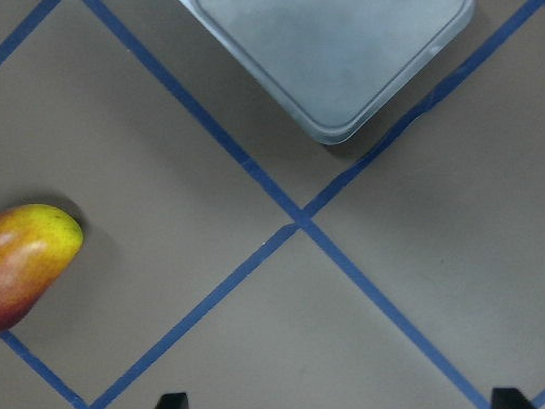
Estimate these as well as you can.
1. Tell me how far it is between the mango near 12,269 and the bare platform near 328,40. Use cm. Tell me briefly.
Going straight from the mango near 12,269 to the bare platform near 328,40 covers 26.0cm.
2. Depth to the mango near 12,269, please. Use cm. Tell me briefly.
The mango near 12,269 appears at a camera distance of 34.1cm.
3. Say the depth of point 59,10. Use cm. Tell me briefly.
Relative to the camera, point 59,10 sits at a depth of 37.2cm.
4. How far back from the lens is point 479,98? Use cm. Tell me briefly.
Relative to the camera, point 479,98 sits at a depth of 35.9cm.
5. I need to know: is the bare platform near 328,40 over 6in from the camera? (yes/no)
yes
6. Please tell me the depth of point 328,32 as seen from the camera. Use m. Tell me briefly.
The camera is separated from point 328,32 by 0.327m.
